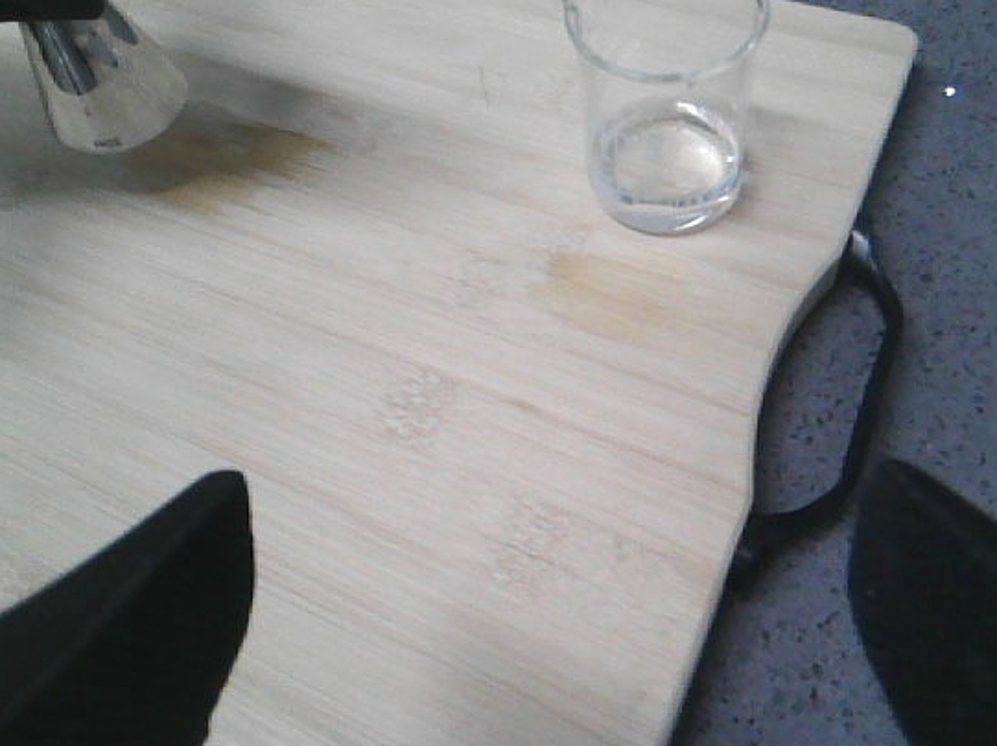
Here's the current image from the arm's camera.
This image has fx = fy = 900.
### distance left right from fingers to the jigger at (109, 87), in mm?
Maybe 124 millimetres left.

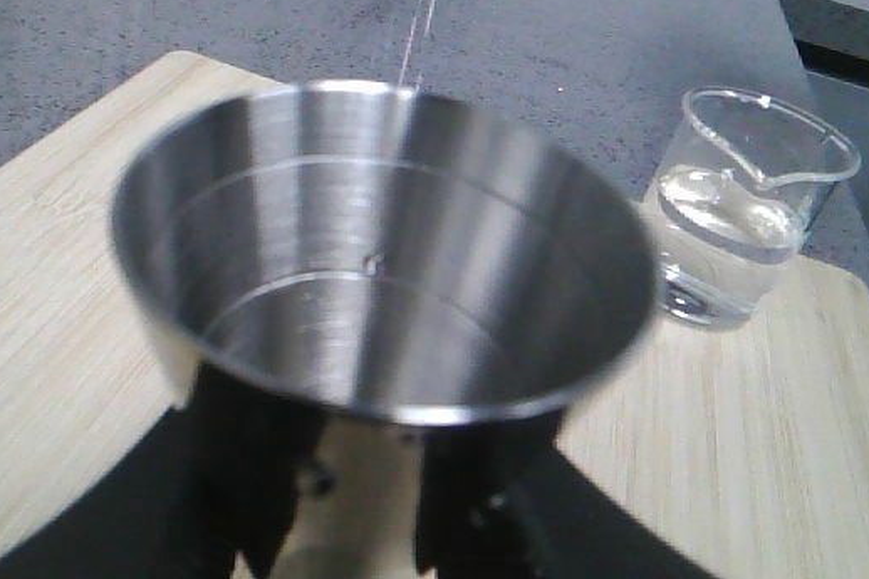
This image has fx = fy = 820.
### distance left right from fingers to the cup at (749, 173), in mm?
Maybe 122 millimetres right.

